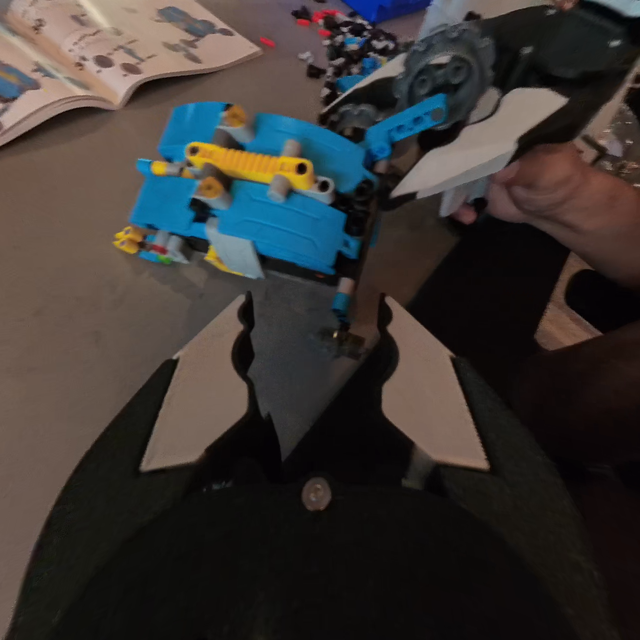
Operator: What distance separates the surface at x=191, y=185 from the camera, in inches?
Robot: about 5.1 inches
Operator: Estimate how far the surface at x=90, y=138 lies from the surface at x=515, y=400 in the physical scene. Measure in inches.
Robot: about 15.4 inches
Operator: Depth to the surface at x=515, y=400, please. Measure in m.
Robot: about 0.208 meters
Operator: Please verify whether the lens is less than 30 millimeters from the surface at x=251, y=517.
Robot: nope
